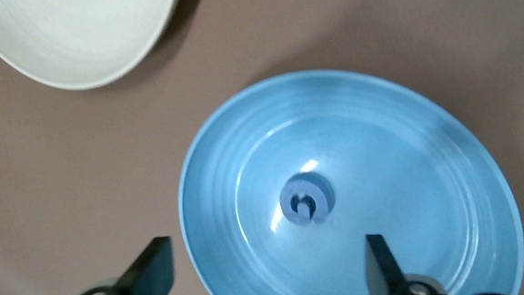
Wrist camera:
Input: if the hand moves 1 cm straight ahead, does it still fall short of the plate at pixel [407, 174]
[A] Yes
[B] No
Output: [A]
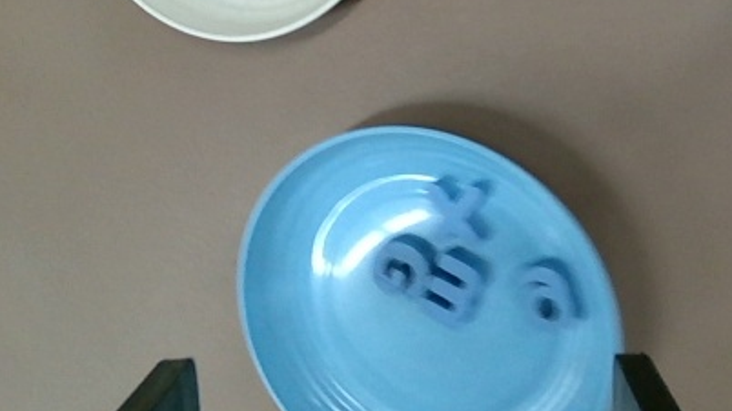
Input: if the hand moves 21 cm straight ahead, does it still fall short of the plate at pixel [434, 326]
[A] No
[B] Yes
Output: [A]
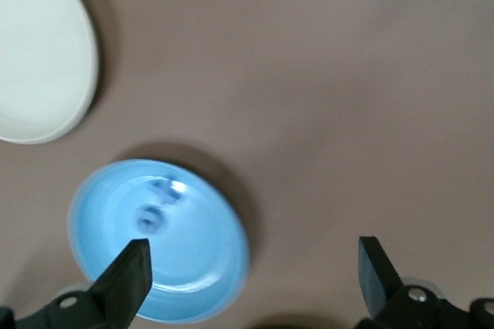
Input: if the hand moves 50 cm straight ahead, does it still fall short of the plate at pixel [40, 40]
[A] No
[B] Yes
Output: [A]
